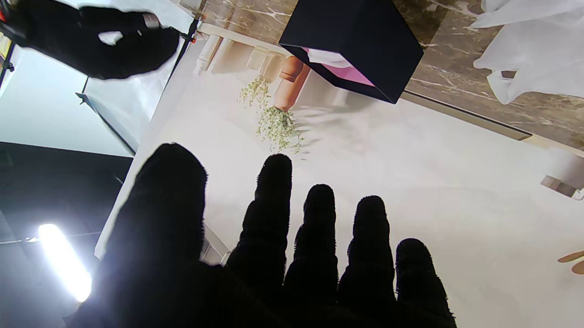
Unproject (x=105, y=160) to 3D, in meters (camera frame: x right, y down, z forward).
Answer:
(-2.147, -0.090, 2.786)

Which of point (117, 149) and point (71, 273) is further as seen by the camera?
point (117, 149)

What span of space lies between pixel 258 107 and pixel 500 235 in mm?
689

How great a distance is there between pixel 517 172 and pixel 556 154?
0.064 metres

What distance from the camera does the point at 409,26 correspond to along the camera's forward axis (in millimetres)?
286

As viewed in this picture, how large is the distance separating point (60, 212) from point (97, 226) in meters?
0.327

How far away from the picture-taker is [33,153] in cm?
243.9

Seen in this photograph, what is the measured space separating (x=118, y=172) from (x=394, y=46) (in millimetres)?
3290

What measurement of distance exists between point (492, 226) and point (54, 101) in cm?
318.6

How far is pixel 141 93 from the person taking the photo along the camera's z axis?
6.144 feet

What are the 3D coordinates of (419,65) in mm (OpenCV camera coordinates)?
(185, -152, 369)

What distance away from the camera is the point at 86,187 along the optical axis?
2.556 meters

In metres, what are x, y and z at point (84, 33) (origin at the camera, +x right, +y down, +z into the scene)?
(-0.219, -0.140, 0.254)

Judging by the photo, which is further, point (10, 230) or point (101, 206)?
point (101, 206)

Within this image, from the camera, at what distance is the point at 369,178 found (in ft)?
1.989

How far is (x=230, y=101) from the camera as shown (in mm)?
889

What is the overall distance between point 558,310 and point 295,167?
587 millimetres

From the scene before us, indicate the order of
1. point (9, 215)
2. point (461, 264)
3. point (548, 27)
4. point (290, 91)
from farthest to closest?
point (9, 215) → point (290, 91) → point (461, 264) → point (548, 27)

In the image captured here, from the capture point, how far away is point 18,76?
1.971m

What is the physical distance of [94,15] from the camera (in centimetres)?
25.0

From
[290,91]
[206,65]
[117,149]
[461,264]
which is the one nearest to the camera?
[461,264]

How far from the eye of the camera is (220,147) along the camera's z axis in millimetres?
891

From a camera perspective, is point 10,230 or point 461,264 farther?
point 10,230
